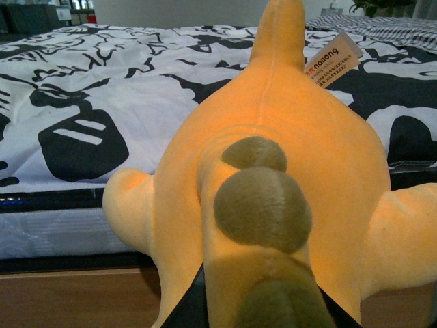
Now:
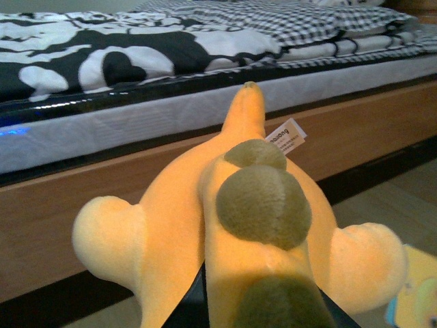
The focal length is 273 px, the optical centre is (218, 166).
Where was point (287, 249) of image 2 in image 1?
on the gripper
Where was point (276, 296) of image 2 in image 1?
on the gripper
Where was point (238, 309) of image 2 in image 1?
on the gripper
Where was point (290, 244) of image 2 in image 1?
on the gripper
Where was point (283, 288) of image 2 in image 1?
on the gripper
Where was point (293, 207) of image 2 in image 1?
on the gripper
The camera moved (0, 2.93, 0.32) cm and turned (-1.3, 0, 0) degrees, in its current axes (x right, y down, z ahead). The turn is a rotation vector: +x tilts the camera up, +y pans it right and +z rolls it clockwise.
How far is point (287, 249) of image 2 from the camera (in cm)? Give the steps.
Match in image 1: it moves with the camera, so can't triangulate
Estimated depth ≈ 6.5 cm
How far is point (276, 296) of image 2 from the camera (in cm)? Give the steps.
Match in image 1: it moves with the camera, so can't triangulate
Estimated depth ≈ 5.7 cm
